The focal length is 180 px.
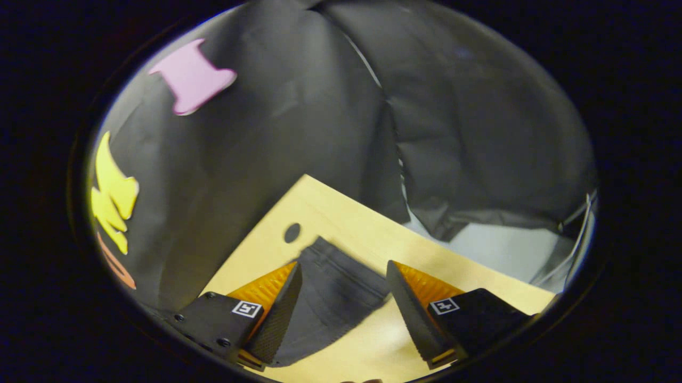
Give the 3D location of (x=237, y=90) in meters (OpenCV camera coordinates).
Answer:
(-0.243, -0.278, 0.270)

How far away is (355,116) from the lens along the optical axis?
49.5 cm

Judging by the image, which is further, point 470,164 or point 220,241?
point 470,164

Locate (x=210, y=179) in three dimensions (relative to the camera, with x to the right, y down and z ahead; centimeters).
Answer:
(-31.6, -4.3, 32.0)

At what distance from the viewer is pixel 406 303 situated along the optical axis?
0.270 feet

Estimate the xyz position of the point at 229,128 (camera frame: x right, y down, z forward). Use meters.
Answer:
(-0.261, -0.177, 0.308)

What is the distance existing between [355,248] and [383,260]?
0.055 meters

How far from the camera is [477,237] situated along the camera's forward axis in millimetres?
707

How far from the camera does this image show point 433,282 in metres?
0.093

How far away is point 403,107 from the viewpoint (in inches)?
20.75

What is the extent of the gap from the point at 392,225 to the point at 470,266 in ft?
0.476

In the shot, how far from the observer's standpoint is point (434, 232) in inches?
35.02

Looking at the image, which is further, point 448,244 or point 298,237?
point 448,244

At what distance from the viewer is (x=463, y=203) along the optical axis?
2.337 feet

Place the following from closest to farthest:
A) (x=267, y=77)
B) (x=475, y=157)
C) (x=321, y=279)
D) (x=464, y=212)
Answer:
(x=321, y=279) < (x=267, y=77) < (x=475, y=157) < (x=464, y=212)

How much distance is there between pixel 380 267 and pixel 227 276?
463mm

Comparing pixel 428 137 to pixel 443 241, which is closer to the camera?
pixel 428 137

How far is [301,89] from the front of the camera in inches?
14.78

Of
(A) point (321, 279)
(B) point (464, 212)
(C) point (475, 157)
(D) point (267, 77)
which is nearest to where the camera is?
(A) point (321, 279)

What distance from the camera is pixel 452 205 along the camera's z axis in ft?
2.519

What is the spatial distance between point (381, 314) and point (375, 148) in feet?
1.857

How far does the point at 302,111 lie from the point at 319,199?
28.1cm

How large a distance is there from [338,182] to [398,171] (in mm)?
372
